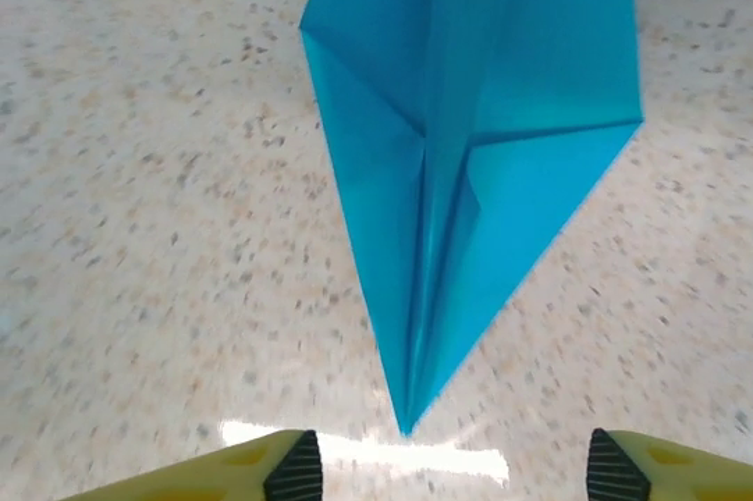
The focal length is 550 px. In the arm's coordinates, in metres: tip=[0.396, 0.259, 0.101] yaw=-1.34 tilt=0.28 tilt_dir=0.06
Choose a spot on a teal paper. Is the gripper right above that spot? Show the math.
Teal paper: pixel (471, 43)
Going straight down, the gripper lands at: (441, 311)
Error right in the image ≈ 0.010 m
Error up in the image ≈ 0.083 m
Image right, in the arm's axes = (cos(yaw), sin(yaw)) = (cos(-1.34), sin(-1.34)) = (0.229, -0.973)
Image up, in the arm's axes = (-sin(yaw), cos(yaw)) = (0.973, 0.229)
Move = error right × image right + error up × image up = 0.010 × (0.229, -0.973) + 0.083 × (0.973, 0.229) = (0.083, 0.009) m
Goal = tip + move = (0.396, 0.259) + (0.083, 0.009) = (0.479, 0.268) m
Length of the move = √(0.083² + 0.009²) = 0.083 m
Lined up (within 0.02 m)? 0.083 ≥ 0.02, so no
